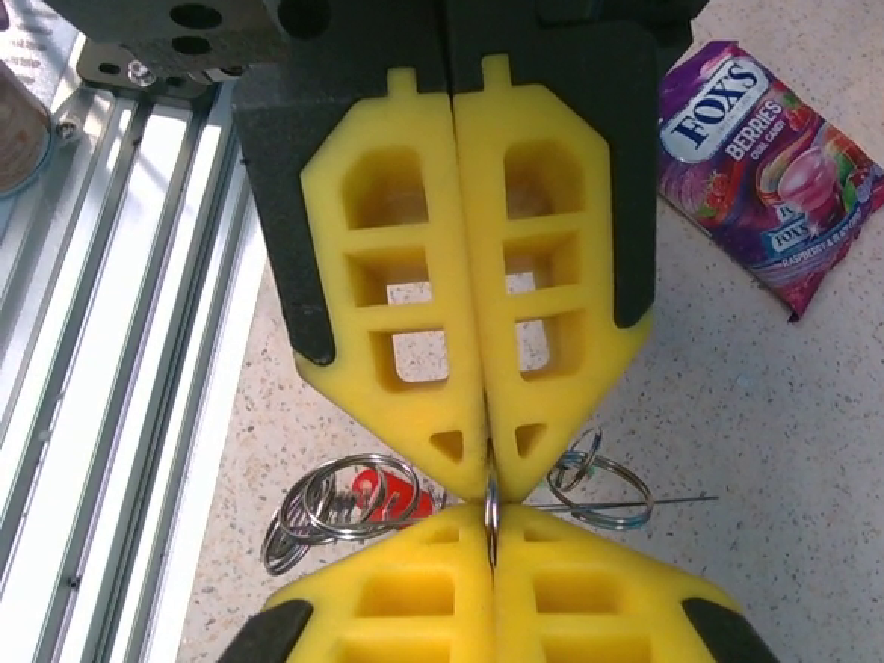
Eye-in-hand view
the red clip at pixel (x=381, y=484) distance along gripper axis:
6.2 inches.
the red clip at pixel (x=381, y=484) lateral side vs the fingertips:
Left.
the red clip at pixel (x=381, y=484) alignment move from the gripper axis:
Left by 2.1 inches; down by 5.2 inches.
